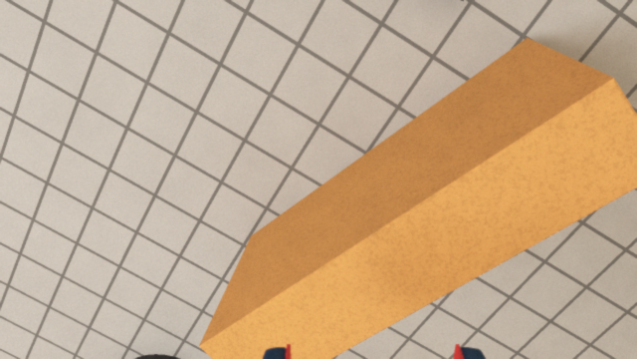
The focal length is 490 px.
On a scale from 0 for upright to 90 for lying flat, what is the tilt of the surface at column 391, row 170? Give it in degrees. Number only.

0

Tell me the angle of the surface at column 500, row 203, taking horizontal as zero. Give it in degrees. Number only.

0

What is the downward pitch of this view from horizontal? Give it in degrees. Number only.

66

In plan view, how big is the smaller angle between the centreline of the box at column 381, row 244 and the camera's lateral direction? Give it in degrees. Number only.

40

